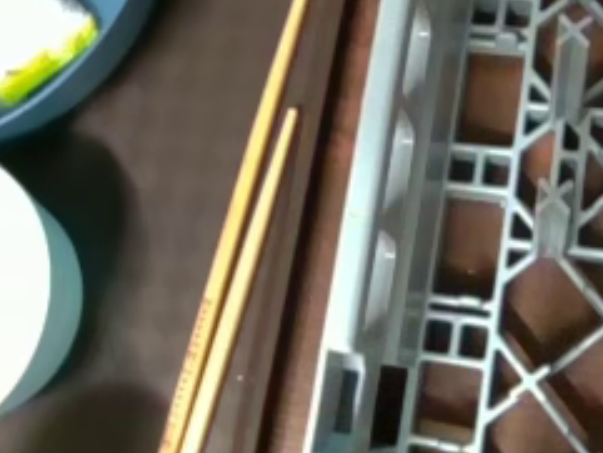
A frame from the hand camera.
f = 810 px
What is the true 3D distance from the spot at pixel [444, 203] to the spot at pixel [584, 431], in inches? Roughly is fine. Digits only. 4
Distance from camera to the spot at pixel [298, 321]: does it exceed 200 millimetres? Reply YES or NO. YES
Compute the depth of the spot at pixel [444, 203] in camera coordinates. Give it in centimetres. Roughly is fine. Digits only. 32
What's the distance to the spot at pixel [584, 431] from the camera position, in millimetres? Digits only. 295
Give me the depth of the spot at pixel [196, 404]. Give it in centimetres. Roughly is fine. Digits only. 34
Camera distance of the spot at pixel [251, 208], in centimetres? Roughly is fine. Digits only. 35
